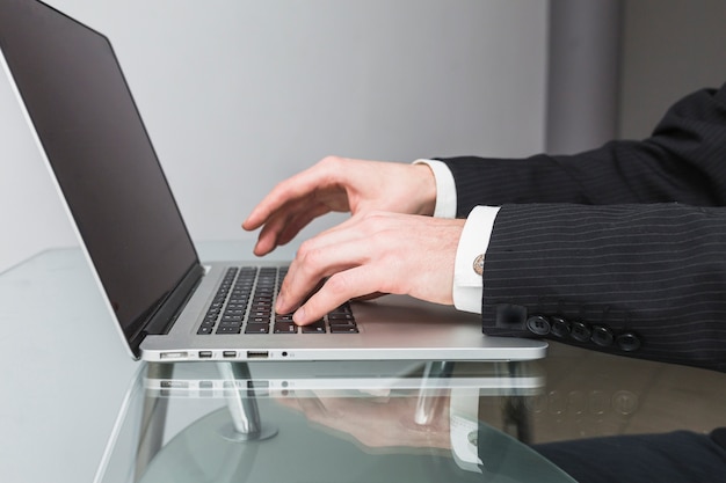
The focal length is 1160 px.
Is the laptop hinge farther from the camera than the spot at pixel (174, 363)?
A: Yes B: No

A

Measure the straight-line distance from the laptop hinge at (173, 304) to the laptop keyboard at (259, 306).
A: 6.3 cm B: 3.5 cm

A

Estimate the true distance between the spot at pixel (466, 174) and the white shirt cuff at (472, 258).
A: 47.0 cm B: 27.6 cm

B

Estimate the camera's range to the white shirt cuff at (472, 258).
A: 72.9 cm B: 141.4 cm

A

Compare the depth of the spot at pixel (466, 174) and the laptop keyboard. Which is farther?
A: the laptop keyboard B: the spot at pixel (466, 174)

B

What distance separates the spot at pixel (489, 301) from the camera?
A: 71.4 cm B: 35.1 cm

A

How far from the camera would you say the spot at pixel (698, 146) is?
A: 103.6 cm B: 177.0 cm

A

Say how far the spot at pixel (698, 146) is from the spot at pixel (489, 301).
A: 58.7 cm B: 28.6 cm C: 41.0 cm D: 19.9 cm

C

